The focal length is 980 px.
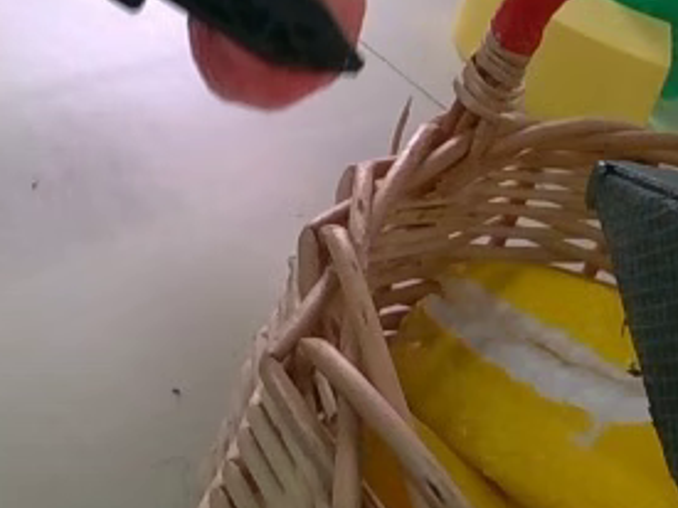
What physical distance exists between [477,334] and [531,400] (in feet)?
0.067

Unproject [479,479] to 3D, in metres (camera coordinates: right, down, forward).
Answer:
(0.033, 0.054, 0.250)

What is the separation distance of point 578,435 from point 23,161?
0.221m

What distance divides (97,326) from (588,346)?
142 mm

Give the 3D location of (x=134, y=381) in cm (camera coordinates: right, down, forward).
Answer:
(-6.1, 3.8, 28.7)

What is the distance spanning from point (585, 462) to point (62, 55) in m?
0.291

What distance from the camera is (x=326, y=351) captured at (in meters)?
0.163

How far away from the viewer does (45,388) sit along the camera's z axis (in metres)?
0.276

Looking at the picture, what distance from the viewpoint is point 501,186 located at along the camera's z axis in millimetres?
257

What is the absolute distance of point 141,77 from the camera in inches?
16.69

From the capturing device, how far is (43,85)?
1.316 ft

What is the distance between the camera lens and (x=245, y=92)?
1.073 feet

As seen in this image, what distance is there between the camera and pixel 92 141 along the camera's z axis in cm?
37.7

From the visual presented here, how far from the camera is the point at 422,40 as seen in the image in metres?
0.520

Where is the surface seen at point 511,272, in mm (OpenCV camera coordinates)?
(43, 4, 264)

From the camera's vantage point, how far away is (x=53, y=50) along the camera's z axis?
42.5 centimetres
